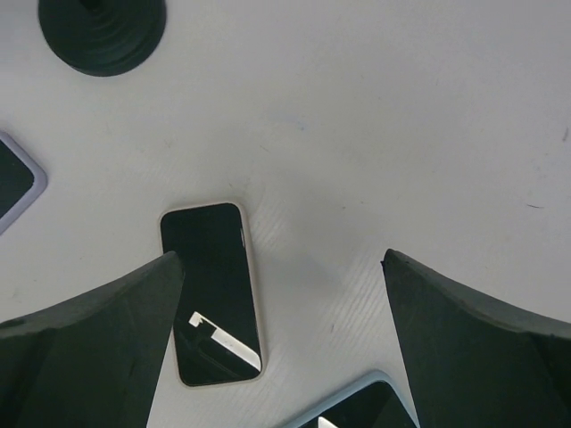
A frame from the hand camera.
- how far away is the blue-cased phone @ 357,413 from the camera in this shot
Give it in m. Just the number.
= 0.277
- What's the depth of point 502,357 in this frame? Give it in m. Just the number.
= 0.068
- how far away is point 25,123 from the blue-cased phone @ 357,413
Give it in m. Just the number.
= 0.383
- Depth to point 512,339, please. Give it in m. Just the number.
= 0.065
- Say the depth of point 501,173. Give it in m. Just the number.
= 0.295
